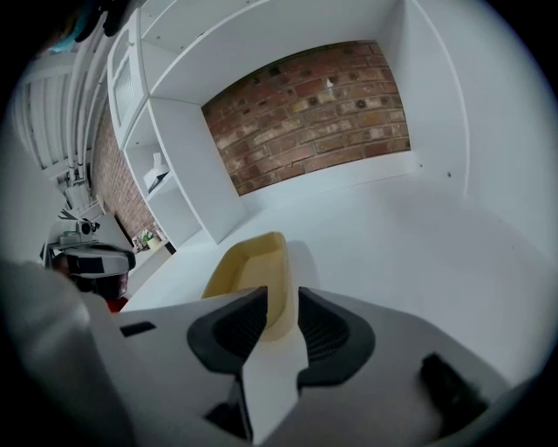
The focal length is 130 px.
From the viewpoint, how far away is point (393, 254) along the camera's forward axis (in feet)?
0.504

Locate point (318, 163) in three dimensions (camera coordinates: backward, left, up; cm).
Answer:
(-49.9, -16.0, 24.8)

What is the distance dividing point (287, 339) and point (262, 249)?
158 mm

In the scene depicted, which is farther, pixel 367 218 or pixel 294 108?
pixel 294 108

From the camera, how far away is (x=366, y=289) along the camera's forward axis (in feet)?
0.439

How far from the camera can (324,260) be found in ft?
0.657

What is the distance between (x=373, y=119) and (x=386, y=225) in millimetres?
461

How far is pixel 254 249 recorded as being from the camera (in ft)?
0.817

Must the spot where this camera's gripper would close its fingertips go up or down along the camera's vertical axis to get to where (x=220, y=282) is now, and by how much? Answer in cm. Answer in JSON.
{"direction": "down", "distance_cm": 3.7}

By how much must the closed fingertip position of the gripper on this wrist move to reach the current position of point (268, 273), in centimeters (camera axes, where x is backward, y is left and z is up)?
(-10.1, 1.2, -2.8)

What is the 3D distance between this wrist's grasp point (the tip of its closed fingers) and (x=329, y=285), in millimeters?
96

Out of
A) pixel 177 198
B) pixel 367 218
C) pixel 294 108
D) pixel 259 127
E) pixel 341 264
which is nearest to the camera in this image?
pixel 341 264

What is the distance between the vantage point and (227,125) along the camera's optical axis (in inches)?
18.91

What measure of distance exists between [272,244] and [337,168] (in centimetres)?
35.2

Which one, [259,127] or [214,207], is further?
[259,127]

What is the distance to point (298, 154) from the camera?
49.9cm

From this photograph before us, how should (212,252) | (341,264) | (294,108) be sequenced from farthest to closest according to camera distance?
(294,108) > (212,252) > (341,264)

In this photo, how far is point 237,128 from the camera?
0.483 metres

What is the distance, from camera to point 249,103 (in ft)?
1.376

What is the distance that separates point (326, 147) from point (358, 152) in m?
0.132

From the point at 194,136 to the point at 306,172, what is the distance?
0.447 meters

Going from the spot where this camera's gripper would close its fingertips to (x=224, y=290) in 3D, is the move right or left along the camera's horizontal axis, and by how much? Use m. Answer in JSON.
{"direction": "left", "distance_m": 0.079}

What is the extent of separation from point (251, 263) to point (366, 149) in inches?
22.60

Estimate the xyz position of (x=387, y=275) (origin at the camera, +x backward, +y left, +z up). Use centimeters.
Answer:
(-13.5, -13.9, -6.6)

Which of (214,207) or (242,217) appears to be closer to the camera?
(214,207)

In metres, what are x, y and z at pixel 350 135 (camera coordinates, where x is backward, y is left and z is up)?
(-0.415, -0.275, 0.341)

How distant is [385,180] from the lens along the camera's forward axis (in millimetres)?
359
